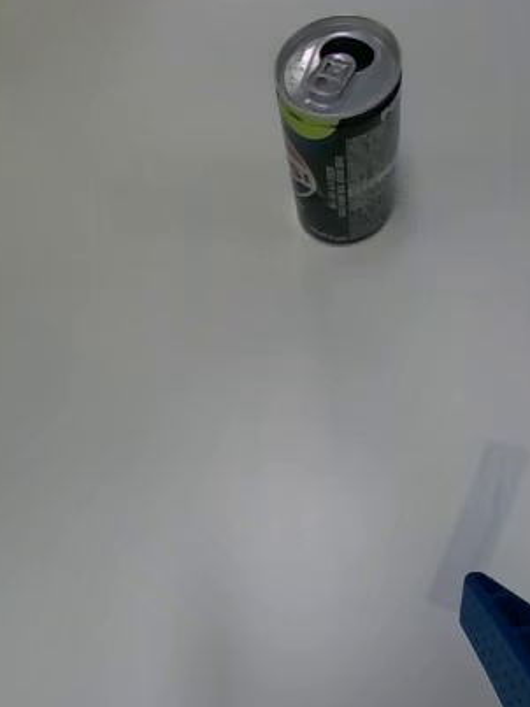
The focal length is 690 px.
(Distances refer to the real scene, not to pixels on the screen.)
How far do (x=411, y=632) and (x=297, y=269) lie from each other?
0.191m

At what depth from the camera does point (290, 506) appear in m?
0.331

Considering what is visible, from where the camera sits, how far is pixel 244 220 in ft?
1.298

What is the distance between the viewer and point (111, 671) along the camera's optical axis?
31.2cm

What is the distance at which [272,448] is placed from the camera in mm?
344

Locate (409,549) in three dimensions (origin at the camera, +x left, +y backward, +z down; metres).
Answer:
(-0.066, -0.317, 0.091)

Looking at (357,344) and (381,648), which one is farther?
(357,344)

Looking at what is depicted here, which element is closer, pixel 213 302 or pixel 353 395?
pixel 353 395

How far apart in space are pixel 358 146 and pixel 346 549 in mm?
181

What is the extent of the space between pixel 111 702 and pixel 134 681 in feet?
0.047

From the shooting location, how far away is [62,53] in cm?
46.2

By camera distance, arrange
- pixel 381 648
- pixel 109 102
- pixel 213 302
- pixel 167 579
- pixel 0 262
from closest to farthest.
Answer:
pixel 381 648 → pixel 167 579 → pixel 213 302 → pixel 0 262 → pixel 109 102

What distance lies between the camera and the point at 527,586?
306 mm

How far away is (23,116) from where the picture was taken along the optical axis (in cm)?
44.7

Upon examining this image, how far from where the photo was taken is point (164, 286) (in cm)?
38.6

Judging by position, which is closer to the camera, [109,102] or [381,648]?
[381,648]

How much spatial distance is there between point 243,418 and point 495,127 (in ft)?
0.695

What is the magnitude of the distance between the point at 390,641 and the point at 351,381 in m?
0.124

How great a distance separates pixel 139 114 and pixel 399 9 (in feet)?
0.551

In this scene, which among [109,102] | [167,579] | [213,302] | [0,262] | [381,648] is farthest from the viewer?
[109,102]

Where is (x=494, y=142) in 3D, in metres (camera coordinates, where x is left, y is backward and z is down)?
(-0.123, -0.392, -0.113)

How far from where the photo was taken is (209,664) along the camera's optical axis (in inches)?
12.13

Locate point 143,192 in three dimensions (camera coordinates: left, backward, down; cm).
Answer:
(7.3, -41.2, -9.5)
